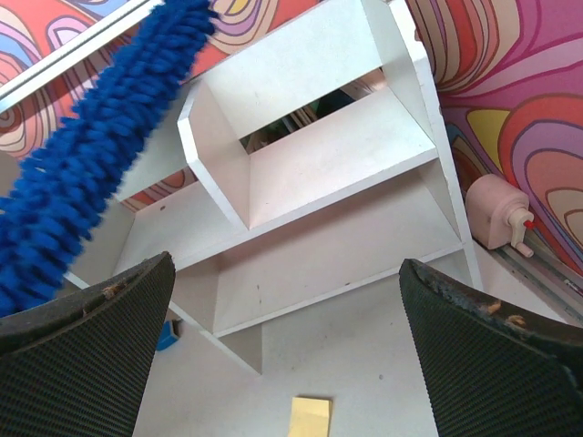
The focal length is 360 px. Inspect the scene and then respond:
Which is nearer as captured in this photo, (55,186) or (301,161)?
(55,186)

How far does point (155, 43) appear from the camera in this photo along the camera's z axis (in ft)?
1.104

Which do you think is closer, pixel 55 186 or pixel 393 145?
pixel 55 186

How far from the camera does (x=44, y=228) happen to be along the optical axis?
24.0cm

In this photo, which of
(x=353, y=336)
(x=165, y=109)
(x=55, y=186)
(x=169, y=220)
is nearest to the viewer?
(x=55, y=186)

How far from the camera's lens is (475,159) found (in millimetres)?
533

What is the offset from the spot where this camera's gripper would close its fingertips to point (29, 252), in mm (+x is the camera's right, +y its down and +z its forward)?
(-166, 2, 81)

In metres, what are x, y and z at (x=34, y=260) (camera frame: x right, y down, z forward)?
(-0.166, 0.025, 0.231)

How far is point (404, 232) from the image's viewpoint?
0.419 meters

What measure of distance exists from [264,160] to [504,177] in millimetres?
326

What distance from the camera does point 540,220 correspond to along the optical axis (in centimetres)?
46.8

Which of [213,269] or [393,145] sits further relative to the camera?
[213,269]

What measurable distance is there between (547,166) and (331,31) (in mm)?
274

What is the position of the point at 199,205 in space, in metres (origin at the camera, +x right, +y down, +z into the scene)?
(-0.108, -0.020, 0.426)

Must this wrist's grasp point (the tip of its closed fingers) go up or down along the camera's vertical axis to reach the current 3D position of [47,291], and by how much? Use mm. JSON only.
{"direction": "down", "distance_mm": 29}

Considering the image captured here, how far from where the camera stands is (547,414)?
0.221 feet

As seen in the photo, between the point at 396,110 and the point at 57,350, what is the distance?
35.8 centimetres

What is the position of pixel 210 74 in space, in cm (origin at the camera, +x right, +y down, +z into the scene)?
(-8.4, -15.6, 37.9)

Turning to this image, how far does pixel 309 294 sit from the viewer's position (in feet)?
1.387

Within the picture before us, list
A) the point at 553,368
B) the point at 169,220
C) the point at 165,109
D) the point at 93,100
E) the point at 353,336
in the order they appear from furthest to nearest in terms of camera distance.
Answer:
1. the point at 353,336
2. the point at 169,220
3. the point at 165,109
4. the point at 93,100
5. the point at 553,368

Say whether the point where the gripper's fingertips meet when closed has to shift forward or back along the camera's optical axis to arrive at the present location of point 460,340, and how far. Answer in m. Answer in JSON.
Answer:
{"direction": "back", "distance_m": 0.051}

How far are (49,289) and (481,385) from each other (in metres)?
0.256

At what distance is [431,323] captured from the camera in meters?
0.118

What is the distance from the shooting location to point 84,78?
642 mm

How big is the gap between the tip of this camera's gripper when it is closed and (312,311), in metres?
0.427

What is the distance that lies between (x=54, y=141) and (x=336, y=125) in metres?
0.271

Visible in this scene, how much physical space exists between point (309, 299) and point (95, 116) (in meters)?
0.282
